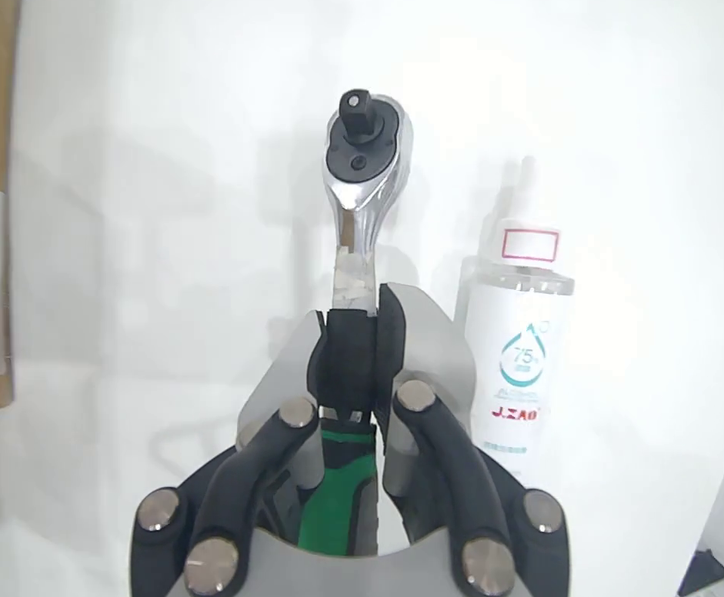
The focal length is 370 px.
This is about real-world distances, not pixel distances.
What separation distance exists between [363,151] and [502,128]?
0.087 metres

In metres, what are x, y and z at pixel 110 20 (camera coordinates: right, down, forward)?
(-0.119, -0.130, 0.164)

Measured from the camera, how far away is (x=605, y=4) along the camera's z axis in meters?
0.143

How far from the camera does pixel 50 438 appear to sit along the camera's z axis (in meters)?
0.208

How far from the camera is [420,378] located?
94 millimetres

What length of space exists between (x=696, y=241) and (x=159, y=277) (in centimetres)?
25.4

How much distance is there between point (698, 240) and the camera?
0.518 ft

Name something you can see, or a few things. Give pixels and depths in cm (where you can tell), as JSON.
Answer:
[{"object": "ratchet wrench", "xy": [359, 144]}, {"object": "spray bottle", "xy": [517, 351], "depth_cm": 13.9}]

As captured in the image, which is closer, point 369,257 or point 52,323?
point 369,257

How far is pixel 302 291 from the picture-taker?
0.591ft

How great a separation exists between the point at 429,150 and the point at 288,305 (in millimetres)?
98

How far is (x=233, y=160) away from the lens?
171 millimetres

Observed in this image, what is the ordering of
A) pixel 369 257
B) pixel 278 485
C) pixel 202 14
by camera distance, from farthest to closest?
pixel 202 14 → pixel 369 257 → pixel 278 485

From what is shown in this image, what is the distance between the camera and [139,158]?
175 millimetres

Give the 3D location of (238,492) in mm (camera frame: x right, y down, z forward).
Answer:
(-22, 35, 69)

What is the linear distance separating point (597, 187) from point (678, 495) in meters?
0.165

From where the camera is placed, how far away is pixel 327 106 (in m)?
0.163

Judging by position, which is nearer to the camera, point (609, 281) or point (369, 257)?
point (369, 257)
